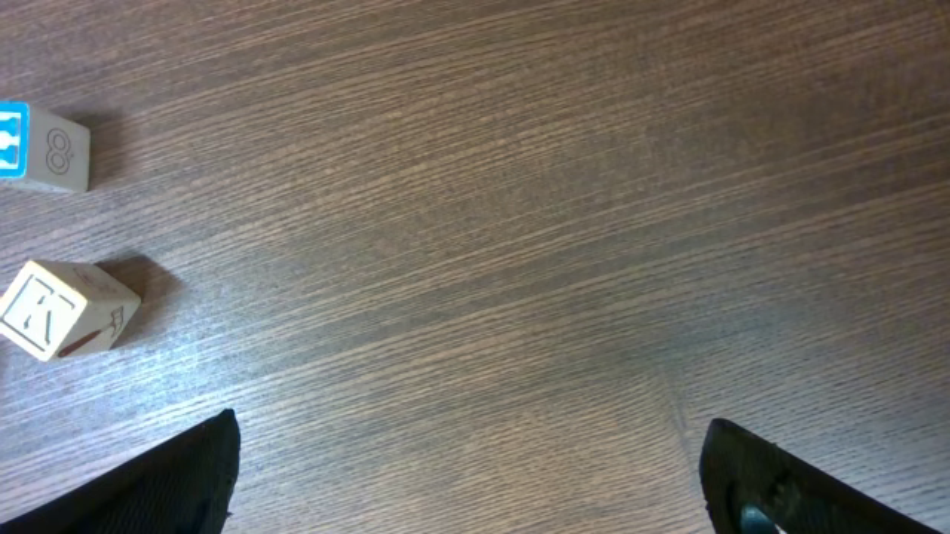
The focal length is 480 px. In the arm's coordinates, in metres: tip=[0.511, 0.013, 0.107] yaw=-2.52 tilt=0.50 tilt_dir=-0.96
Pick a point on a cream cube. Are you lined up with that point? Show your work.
Cream cube: at (67, 304)
Spot straight below the gripper: (470, 364)
Error right in the picture ≈ -0.156 m
Error up in the picture ≈ 0.026 m
Picture right, in the arm's axes = (cos(yaw), sin(yaw)) = (cos(-2.52), sin(-2.52)) = (-0.813, -0.582)
Picture up, in the arm's axes = (-sin(yaw), cos(yaw)) = (0.582, -0.813)
Move = error right × picture right + error up × picture up = -0.156 × (-0.813, -0.582) + 0.026 × (0.582, -0.813) = (0.142, 0.070) m
Goal = tip + move = (0.511, 0.013) + (0.142, 0.070) = (0.653, 0.083) m
Length of the move = √(0.142² + 0.070²) = 0.158 m
Lined up (within 0.02 m)? 0.158 ≥ 0.02, so no
